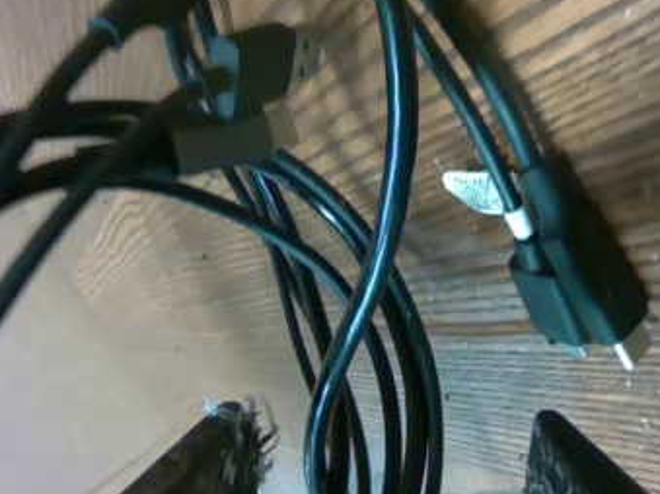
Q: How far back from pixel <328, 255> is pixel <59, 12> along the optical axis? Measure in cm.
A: Pixel <59, 12> sits 7.1cm further back.
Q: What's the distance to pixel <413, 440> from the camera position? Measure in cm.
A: Maybe 15.8cm.
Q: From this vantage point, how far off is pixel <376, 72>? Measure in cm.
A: The depth is 13.4cm.
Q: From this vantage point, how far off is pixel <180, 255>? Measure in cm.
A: Approximately 33.6cm.
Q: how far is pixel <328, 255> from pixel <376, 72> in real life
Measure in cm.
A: roughly 7.9cm
